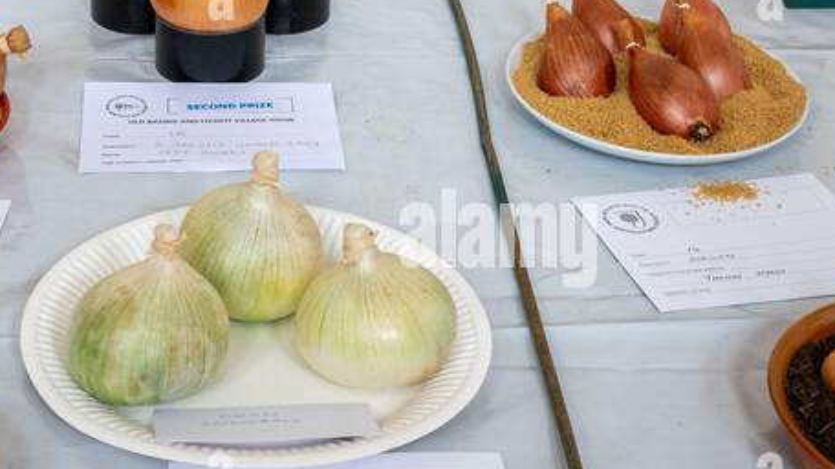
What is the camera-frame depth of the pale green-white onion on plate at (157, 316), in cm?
96.1
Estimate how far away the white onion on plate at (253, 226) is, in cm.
103.3
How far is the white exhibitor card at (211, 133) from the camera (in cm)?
130.1
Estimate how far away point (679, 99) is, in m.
1.30
